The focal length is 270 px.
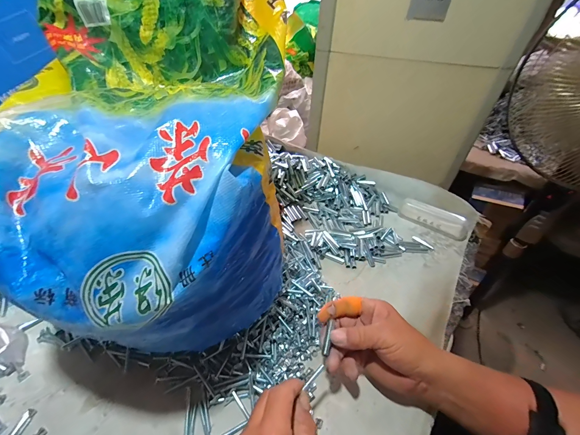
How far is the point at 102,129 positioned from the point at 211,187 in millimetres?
110

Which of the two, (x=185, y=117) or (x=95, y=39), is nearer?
(x=185, y=117)

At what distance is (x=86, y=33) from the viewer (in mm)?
368

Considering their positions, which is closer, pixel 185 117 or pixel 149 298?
pixel 149 298

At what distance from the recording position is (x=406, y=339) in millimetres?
324

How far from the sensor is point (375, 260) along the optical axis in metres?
0.541

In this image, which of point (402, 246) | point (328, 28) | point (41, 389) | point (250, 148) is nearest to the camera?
point (250, 148)

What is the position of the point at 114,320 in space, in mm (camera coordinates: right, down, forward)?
(-142, 83, 220)

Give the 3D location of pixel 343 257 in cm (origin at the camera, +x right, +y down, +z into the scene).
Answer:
(10.7, 8.0, 54.3)

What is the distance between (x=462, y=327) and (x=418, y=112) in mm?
871

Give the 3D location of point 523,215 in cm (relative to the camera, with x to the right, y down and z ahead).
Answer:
(95.7, -0.7, 111.5)

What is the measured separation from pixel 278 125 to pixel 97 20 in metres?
0.768

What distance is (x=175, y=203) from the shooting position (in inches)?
8.82

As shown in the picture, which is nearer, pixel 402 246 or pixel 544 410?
pixel 544 410

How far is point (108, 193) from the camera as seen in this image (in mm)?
210

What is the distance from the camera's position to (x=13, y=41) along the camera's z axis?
0.466 metres

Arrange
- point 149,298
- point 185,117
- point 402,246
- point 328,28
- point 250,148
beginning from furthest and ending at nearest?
point 328,28
point 402,246
point 250,148
point 185,117
point 149,298

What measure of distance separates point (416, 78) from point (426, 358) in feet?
2.366

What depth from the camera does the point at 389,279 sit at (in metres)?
0.517

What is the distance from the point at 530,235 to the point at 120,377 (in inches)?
42.84

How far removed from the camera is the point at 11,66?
473 millimetres

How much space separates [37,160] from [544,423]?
592mm

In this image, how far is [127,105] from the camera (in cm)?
29.0
